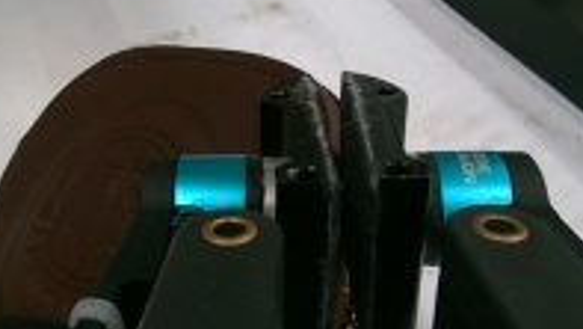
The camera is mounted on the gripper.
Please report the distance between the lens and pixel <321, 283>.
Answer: 9.1 centimetres.
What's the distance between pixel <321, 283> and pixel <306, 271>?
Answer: 0.3 centimetres.
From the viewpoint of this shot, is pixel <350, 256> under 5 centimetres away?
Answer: No.
